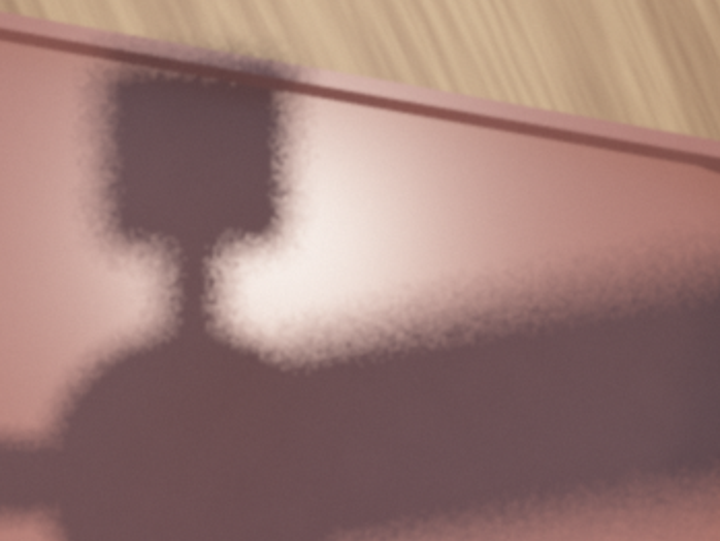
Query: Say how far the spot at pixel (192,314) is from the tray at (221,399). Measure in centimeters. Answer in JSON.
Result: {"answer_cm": 2.0}
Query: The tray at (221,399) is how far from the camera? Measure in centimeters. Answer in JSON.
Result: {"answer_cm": 27.5}
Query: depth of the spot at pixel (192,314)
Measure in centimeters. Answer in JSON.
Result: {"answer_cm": 27.3}
